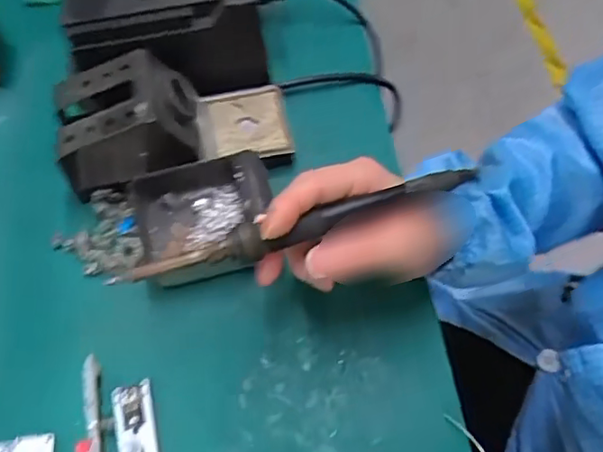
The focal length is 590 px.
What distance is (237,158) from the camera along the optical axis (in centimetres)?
41.6

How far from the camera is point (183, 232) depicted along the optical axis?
1.361ft

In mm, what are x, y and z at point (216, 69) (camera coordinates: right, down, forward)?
(-65, -120, 454)

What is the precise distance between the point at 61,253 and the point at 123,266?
0.05 meters

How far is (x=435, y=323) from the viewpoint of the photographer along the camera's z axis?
0.38m

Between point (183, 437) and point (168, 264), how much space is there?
10.9 cm

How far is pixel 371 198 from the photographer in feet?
1.08

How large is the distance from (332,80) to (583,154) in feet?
0.65

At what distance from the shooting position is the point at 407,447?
1.131 ft

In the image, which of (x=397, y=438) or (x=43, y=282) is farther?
(x=43, y=282)

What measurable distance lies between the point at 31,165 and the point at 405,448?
1.082 ft

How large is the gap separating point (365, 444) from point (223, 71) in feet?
0.95

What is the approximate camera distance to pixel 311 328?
1.240ft

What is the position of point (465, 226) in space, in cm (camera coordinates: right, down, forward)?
(9.9, 0.0, 35.6)

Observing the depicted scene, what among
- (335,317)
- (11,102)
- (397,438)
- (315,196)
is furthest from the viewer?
(11,102)

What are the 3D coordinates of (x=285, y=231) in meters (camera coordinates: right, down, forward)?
(-0.008, 0.003, 0.308)

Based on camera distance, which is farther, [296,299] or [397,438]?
[296,299]

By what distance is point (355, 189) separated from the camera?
325 millimetres

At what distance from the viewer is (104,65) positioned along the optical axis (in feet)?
1.34

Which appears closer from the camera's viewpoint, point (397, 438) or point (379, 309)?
point (397, 438)

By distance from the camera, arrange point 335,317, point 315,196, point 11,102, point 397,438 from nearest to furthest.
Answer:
point 315,196, point 397,438, point 335,317, point 11,102

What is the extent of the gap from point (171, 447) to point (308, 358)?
9.6 centimetres

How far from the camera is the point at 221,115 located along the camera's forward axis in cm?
45.4
